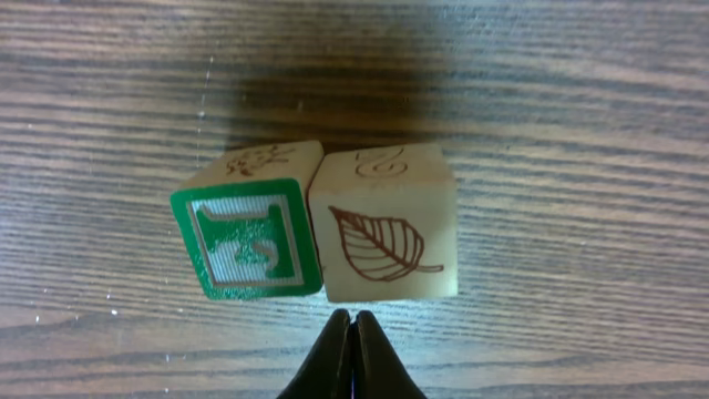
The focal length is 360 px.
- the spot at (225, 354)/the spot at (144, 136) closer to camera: spot at (144, 136)
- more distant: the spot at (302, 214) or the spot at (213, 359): spot at (213, 359)
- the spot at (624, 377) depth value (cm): 12.5
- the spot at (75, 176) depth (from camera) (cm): 11.1
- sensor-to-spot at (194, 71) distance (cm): 9.5
